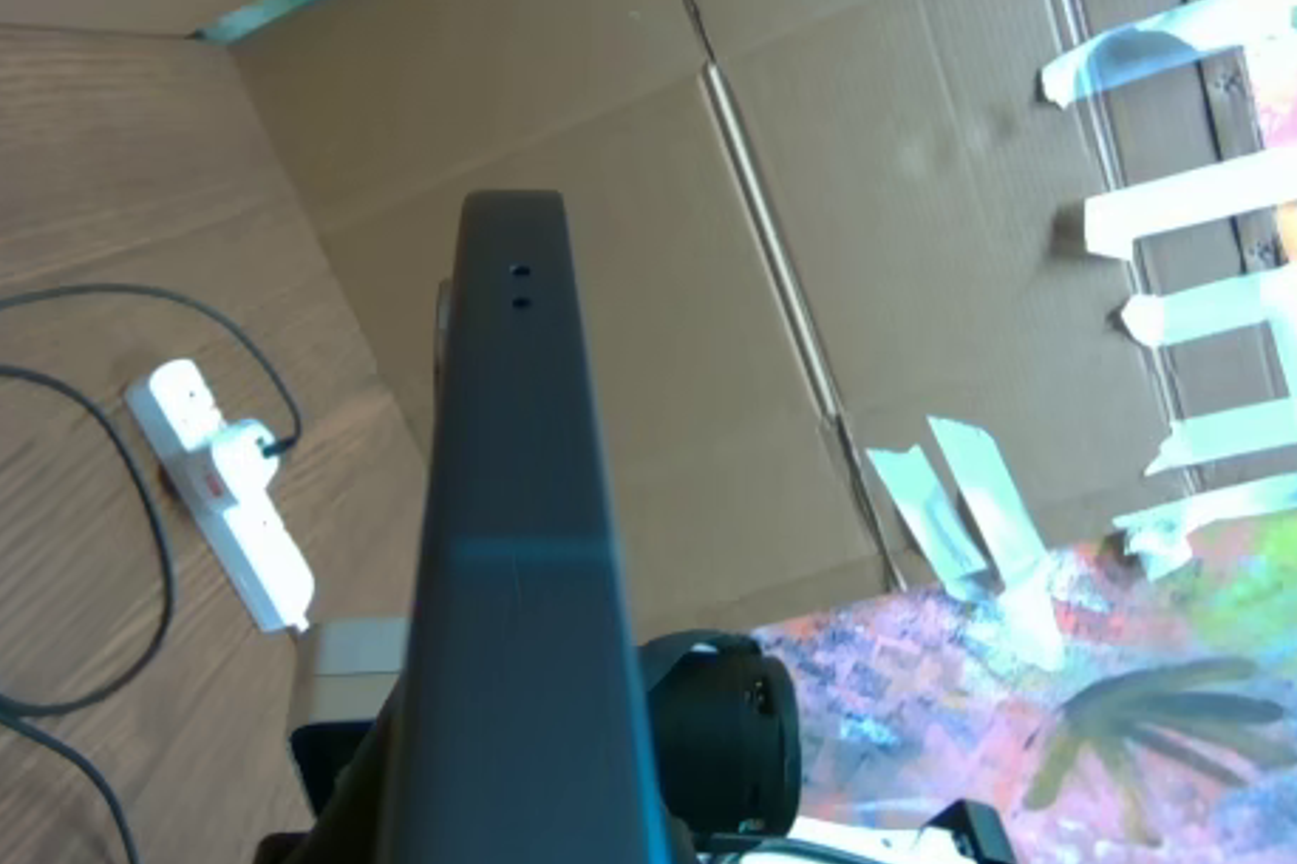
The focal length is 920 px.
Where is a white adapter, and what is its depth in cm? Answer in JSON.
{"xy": [219, 465], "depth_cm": 61.1}
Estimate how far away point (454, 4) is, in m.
0.885
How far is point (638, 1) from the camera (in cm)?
85.9
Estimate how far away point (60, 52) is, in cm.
68.3
